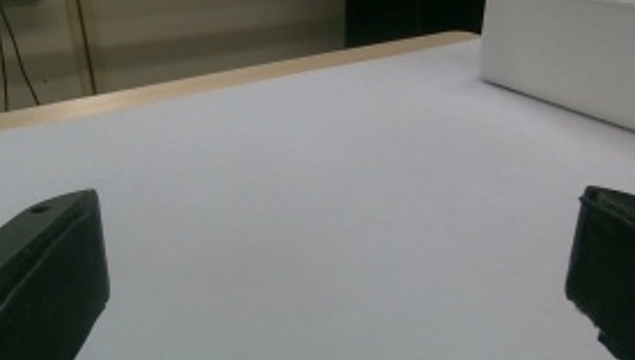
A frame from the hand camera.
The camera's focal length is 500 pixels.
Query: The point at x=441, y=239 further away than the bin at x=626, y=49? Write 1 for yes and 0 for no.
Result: 0
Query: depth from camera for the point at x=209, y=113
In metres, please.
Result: About 0.401 metres from the camera.
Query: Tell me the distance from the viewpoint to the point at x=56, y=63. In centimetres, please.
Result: Looks like 134.6 centimetres.
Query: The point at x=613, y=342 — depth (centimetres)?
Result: Approximately 8.6 centimetres.
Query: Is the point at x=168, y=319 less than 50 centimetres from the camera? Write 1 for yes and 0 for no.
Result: 1
